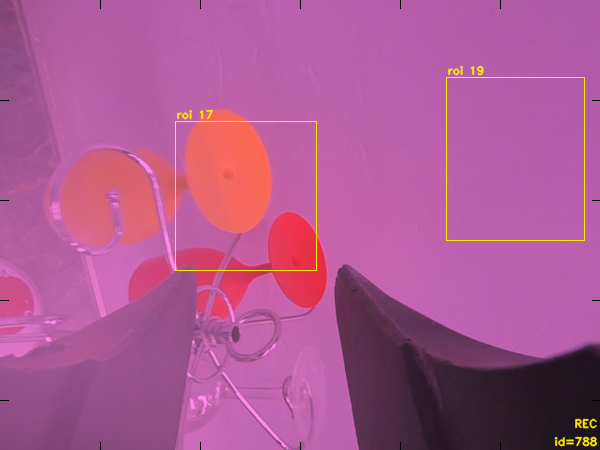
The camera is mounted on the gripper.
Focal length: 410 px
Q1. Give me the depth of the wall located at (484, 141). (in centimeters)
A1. 33.3 cm.

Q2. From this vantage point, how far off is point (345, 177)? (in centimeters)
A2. 38.7 cm.

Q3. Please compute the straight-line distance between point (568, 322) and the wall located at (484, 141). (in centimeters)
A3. 15.6 cm.

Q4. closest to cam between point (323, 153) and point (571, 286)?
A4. Point (571, 286).

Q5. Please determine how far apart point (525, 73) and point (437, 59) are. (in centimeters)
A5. 6.5 cm.

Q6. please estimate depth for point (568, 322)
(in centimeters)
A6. 33.1 cm.

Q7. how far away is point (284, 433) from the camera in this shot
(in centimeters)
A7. 47.6 cm.

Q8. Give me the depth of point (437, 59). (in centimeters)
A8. 33.6 cm.

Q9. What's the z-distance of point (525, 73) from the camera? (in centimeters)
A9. 31.3 cm.

